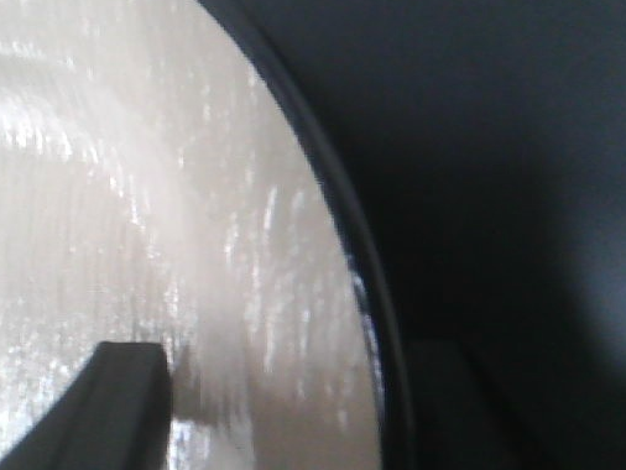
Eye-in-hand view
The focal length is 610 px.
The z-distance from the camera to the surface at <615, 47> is 4.1 inches.
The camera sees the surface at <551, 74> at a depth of 4.3 inches.
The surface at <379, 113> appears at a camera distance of 4.7 inches.
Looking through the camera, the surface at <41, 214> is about 5.2 inches away.
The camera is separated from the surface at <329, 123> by 4.8 inches.
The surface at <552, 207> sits 4.2 inches from the camera.
